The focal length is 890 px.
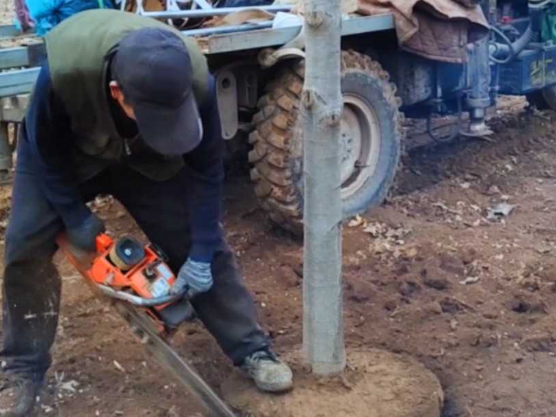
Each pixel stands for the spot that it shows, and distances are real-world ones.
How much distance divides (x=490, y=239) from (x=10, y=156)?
3.27 m

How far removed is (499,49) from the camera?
22.8 ft

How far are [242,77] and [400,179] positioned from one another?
1860 mm

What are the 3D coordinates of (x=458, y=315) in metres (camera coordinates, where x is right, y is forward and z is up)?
(0.92, 4.53, -0.55)

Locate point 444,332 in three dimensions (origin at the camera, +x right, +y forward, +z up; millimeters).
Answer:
(817, 4370, -608)

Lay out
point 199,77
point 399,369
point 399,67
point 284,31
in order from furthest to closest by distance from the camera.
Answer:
point 399,67 > point 284,31 > point 399,369 > point 199,77

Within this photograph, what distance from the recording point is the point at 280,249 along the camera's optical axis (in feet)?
17.9

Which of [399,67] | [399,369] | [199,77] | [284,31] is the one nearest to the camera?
[199,77]

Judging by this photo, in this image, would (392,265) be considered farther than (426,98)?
No

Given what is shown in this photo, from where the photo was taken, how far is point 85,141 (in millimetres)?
3407

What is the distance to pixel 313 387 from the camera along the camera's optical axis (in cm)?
376

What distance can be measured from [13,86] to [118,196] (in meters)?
1.02

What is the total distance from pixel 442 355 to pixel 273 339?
0.83 m

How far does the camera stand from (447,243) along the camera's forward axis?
5455mm

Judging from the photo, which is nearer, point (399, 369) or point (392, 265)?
point (399, 369)

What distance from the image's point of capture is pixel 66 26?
129 inches

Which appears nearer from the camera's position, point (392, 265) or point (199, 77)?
point (199, 77)

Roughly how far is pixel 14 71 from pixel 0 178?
75.5 inches

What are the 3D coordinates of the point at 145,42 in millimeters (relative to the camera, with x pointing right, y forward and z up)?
(-433, 2895, 541)

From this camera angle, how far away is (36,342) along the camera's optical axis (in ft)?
12.6

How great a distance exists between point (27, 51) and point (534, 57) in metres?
4.23

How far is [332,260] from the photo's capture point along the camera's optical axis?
354 cm

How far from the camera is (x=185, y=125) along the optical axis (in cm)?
301
